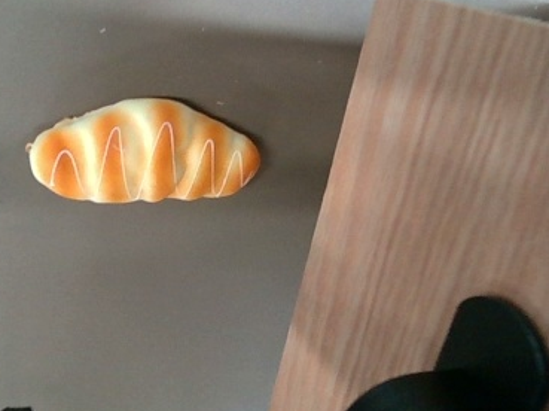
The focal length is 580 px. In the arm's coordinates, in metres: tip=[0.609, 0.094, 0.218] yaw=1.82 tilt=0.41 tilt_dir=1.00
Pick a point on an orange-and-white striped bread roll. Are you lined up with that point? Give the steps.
Orange-and-white striped bread roll: at (143, 152)
Going straight down, the gripper lands at: (125, 155)
Offset right in the picture: about 0.009 m
Offset up in the picture: about 0.001 m
Picture right, in the arm's axes = (cos(yaw), sin(yaw)) = (cos(1.82), sin(1.82)) = (-0.247, 0.969)
Picture up, in the arm's axes = (-sin(yaw), cos(yaw)) = (-0.969, -0.247)
Move = offset right * picture right + offset up * picture up = 0.009 * (-0.247, 0.969) + 0.001 * (-0.969, -0.247) = (-0.003, 0.008) m
New position = tip + move = (0.609, 0.094) + (-0.003, 0.008) = (0.606, 0.102) m
Length of the move = sqrt((-0.003)^2 + 0.008^2) = 0.009 m
Lined up (within 0.02 m)? 0.009 < 0.02, so yes
